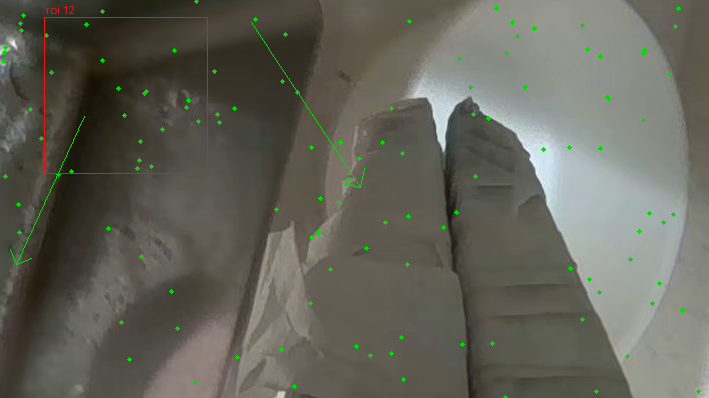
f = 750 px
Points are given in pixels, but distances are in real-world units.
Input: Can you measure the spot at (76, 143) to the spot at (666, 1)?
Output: approximately 29.3 cm
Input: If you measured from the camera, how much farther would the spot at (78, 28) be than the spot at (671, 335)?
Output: approximately 9.0 cm
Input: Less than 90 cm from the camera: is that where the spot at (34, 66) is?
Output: yes
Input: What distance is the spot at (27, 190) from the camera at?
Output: approximately 39.2 cm
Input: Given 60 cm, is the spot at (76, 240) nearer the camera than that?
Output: yes
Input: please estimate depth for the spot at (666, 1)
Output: approximately 30.1 cm
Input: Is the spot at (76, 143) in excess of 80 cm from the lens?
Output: no
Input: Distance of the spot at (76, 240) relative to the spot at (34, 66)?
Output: approximately 9.3 cm
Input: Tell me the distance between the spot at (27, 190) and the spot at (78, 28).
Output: approximately 8.9 cm
